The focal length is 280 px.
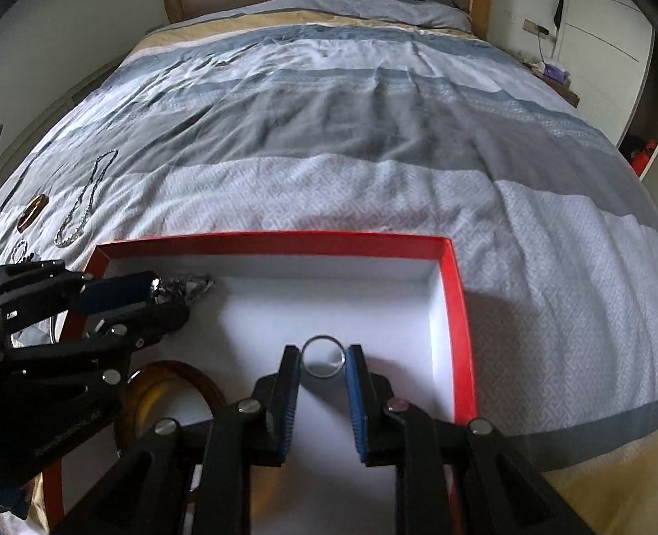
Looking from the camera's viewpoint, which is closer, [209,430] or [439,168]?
[209,430]

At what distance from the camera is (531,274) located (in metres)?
0.139

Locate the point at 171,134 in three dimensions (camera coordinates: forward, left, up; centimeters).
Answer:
(26.5, 18.6, 16.1)

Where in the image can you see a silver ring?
(324, 356)

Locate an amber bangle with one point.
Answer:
[169,383]

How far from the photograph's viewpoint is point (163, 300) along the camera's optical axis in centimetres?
12.8

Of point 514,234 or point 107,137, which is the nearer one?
point 514,234

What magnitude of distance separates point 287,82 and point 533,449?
1.458 ft

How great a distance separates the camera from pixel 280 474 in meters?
0.098

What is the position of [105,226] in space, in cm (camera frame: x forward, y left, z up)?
(19.0, 20.3, 4.0)

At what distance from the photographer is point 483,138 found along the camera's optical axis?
22.0cm

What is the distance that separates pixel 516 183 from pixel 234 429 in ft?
0.800

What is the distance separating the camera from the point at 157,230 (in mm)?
179

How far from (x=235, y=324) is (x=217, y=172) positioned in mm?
136

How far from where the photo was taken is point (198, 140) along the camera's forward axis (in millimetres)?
244

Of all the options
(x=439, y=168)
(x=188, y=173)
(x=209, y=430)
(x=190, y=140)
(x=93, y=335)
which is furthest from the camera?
(x=190, y=140)

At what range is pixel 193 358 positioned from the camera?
12.8cm

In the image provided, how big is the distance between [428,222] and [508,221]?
0.064 m

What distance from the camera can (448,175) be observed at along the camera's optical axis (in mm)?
185
